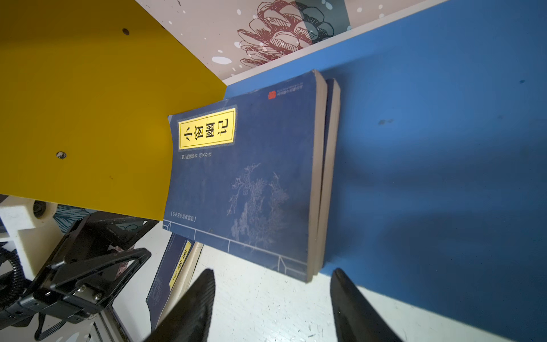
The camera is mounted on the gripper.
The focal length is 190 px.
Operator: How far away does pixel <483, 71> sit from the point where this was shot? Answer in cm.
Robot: 11.7
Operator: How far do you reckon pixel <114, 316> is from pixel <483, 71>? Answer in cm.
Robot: 85.2
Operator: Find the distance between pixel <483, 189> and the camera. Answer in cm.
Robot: 10.1
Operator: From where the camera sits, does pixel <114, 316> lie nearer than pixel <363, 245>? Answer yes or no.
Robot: No
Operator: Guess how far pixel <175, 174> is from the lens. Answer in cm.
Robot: 22.4
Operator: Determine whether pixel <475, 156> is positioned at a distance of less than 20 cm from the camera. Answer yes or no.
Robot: Yes
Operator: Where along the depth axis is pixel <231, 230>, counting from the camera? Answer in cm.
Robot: 15.8
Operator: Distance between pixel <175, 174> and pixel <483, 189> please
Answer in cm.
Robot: 25.6
